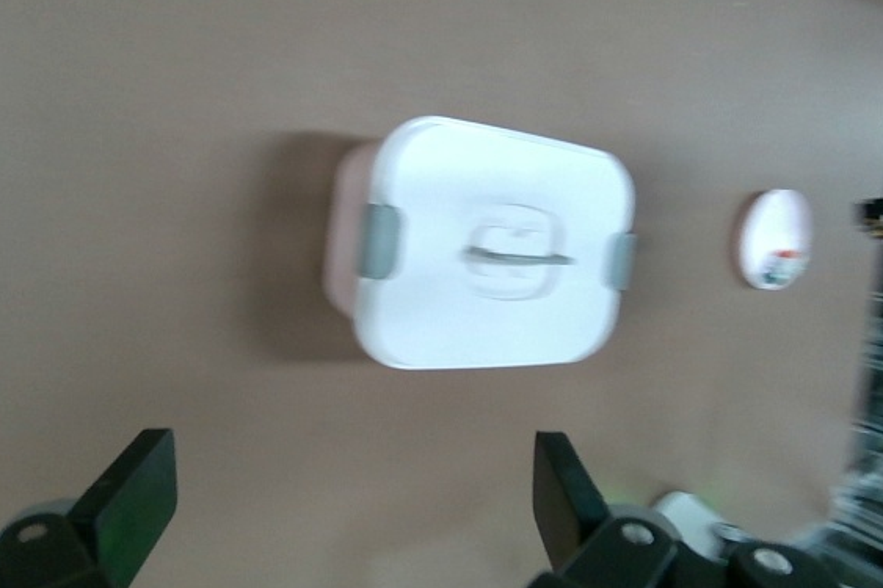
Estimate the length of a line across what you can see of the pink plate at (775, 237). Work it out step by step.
True span: about 18.7 cm
Opposite edges: (773, 190), (773, 289)
Apparent span = 289 - 190 = 99 px
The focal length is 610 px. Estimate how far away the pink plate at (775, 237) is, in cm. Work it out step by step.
Distance from the camera = focal length * true span / apparent span = 610 * 18.7 / 99 = 115.2 cm
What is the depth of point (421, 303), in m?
0.566
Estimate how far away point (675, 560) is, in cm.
10.0
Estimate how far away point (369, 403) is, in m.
0.733
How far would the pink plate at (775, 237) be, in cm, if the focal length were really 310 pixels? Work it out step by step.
Distance from the camera = focal length * true span / apparent span = 310 * 18.7 / 99 = 58.6 cm
